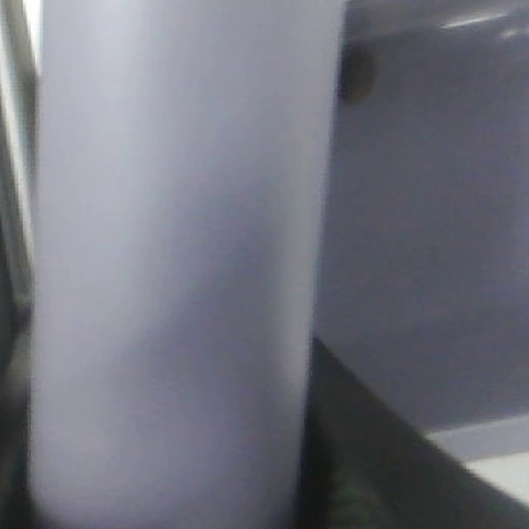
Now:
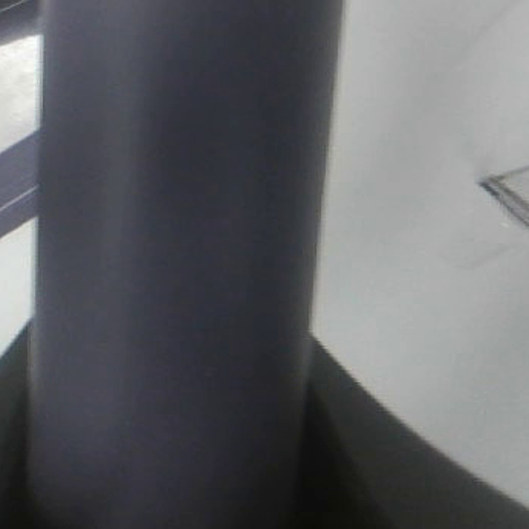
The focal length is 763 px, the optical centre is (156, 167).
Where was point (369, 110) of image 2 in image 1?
out of view
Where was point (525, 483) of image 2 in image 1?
out of view
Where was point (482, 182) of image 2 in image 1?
out of view
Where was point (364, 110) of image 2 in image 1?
out of view
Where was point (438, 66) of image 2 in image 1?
out of view
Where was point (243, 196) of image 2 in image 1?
moved
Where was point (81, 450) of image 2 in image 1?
moved
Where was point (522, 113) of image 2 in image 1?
out of view
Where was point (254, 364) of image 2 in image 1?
on the gripper
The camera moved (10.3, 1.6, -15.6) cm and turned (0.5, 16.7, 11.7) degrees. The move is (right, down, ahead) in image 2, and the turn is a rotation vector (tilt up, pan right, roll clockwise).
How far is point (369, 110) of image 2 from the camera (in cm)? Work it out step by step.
Match in image 1: out of view, so can't triangulate
Estimated depth: about 31.9 cm
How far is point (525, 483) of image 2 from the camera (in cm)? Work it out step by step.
Match in image 1: out of view, so can't triangulate
Estimated depth: about 30.4 cm
